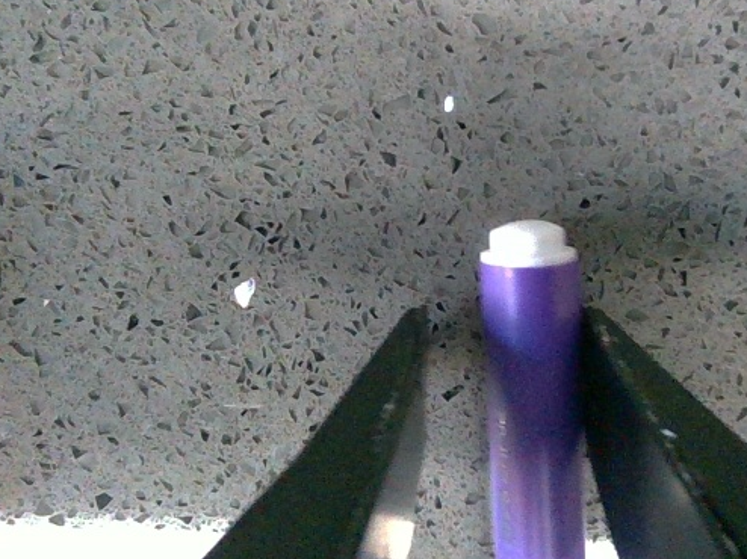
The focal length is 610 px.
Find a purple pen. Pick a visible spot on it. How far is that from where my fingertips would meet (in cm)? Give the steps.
Where the fingertips would meet: at (494, 333), depth ≈ 10.2 cm
Purple pen: at (530, 269), depth ≈ 9.4 cm
Ahead = object depth − fingertip depth = 9.4 − 10.2 = -0.8 cm
Right of the fingertips ≈ 0.5 cm
Down from the fingertips ≈ -1.2 cm
Distance = √(ahead² + right² + down²) = √((-0.8)² + 0.5² + (-1.2)²) = 1.5 cm
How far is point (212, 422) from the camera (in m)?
0.11
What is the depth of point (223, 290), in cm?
10.8
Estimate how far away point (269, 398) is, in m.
0.11
